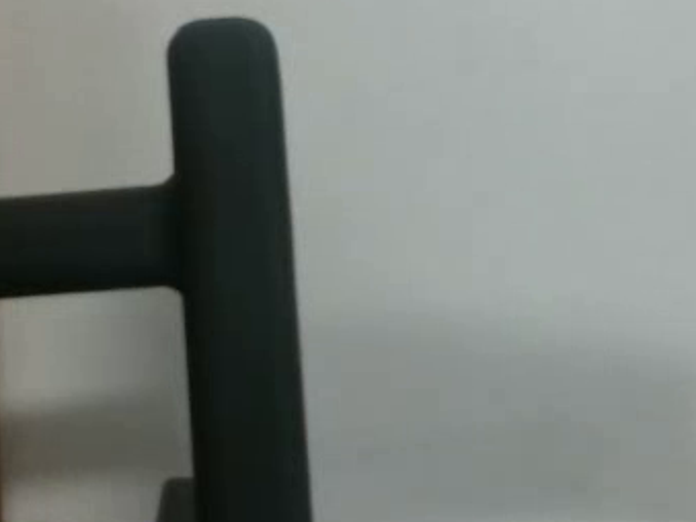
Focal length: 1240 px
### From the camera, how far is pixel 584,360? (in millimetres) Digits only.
232

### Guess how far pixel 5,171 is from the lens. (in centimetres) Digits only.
23.6

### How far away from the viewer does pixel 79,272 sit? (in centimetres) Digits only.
14.4

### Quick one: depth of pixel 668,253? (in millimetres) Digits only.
233

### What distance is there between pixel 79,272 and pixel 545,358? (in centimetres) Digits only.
11.2

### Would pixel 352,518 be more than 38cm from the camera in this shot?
no

